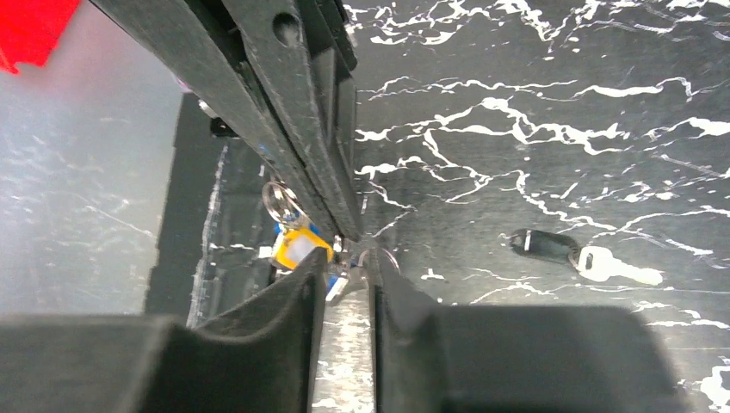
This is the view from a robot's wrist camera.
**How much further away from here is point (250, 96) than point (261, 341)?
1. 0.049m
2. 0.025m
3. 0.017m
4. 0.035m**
1.

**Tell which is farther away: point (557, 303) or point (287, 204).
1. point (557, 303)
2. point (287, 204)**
1.

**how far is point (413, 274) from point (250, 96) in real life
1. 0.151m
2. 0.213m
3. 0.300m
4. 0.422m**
2.

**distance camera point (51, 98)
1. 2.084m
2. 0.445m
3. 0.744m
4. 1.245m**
2.

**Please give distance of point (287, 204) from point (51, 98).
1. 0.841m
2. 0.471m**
2.

